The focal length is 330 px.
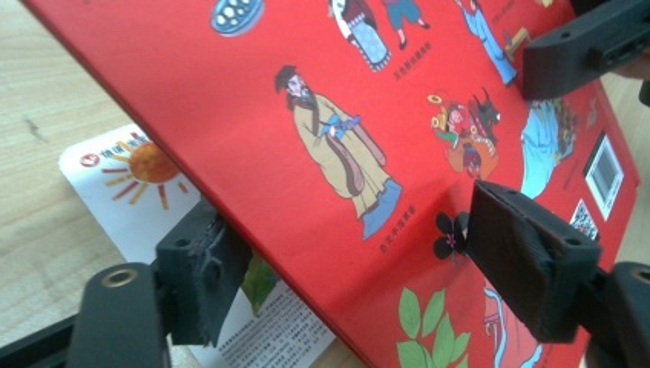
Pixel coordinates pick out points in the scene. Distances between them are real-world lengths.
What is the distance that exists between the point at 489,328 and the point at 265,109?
3.88 inches

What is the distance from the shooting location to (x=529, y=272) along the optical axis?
71 millimetres

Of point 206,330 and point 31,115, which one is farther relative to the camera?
point 31,115

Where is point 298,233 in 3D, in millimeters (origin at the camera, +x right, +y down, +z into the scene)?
(-6, 11, 74)

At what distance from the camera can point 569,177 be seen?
0.176 metres

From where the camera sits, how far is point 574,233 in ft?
0.222

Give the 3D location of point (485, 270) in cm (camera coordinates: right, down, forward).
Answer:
(4.5, 2.4, 9.3)

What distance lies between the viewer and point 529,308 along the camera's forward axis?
7.3 cm

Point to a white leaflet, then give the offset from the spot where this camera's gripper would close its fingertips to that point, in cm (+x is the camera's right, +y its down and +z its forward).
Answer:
(138,197), offset (-8.5, -0.2, 2.0)

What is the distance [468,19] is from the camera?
0.127 m

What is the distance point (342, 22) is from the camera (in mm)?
86

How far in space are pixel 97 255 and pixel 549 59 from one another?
0.202 meters

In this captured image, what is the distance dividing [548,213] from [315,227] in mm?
54

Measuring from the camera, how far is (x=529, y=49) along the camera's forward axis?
0.143 meters

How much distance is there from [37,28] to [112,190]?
0.127m

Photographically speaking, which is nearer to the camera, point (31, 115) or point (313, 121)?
point (313, 121)

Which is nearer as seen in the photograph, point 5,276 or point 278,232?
point 278,232

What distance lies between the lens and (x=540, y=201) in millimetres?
154
